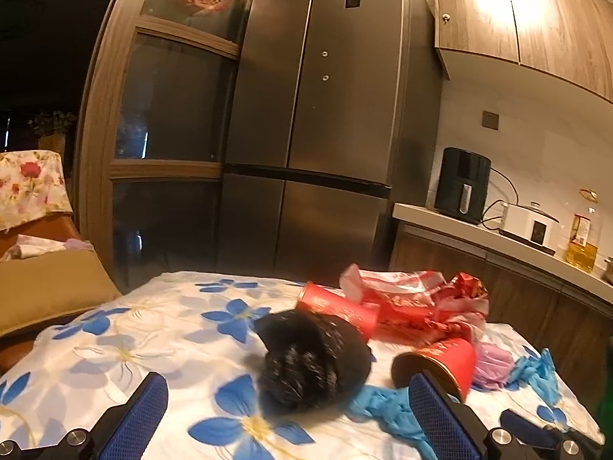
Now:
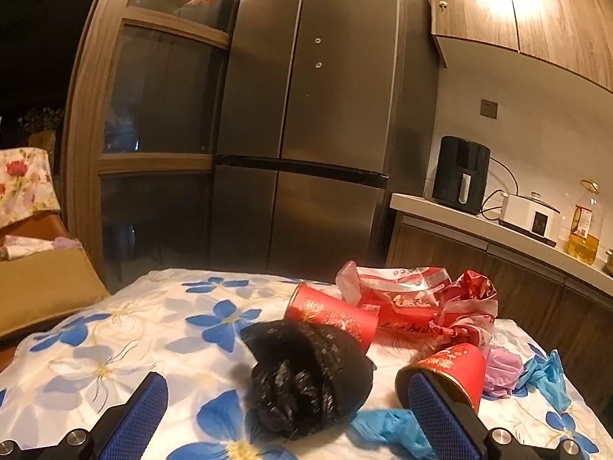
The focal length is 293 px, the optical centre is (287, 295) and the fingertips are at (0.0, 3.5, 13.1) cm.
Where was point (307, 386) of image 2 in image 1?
[314, 365]
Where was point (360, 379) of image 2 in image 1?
[360, 362]
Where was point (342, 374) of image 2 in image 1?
[344, 354]
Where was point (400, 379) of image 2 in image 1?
[396, 367]
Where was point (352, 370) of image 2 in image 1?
[353, 353]
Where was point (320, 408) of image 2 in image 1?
[326, 384]
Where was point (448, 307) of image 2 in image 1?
[442, 306]
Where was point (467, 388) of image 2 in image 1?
[456, 376]
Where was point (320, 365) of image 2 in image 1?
[325, 346]
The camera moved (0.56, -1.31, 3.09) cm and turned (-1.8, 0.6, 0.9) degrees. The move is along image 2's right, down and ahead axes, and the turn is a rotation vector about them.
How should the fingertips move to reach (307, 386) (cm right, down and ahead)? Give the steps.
Same point in image 1: (314, 365)
Lens distortion: small
With the camera's turn undone = (314, 365) rotated by (1.8, -0.6, -0.9) degrees = (312, 355)
Shift in y = 355 - 386 = -31 px
Pixels from centre = 355 - 295 = 60 px
Depth = (focal length · move down - pixels from centre · move ahead) / shift = (293 · (-1.31) - 60 · 3.09) / (-31) = (-383.83 - 185.4) / (-31) = -569.23 / (-31) = 18.4 cm
Right of the camera ≈ 1.3 cm
Down from the camera ≈ 5.9 cm
Offset = (right, down, depth) - fingertips = (1.3, 5.9, 18.4) - (0.0, 3.5, 13.1) = (1.3, 2.4, 5.3) cm
Would closing now pinch that exact spot? no
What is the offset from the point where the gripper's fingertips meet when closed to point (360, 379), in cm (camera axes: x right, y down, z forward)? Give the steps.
Same point in image 1: (360, 362)
Lens distortion: small
With the camera's turn undone = (360, 362) rotated by (1.8, -0.6, -0.9) degrees = (357, 351)
Shift in y = 351 - 379 = -28 px
Pixels from centre = 351 - 295 = 56 px
Depth = (focal length · move down - pixels from centre · move ahead) / shift = (293 · (-1.31) - 56 · 3.09) / (-28) = (-383.83 - 173.04) / (-28) = -556.87 / (-28) = 19.9 cm
Right of the camera ≈ 5.2 cm
Down from the camera ≈ 6.0 cm
Offset = (right, down, depth) - fingertips = (5.2, 6.0, 19.9) - (0.0, 3.5, 13.1) = (5.2, 2.5, 6.8) cm
Would closing now pinch that exact spot? no
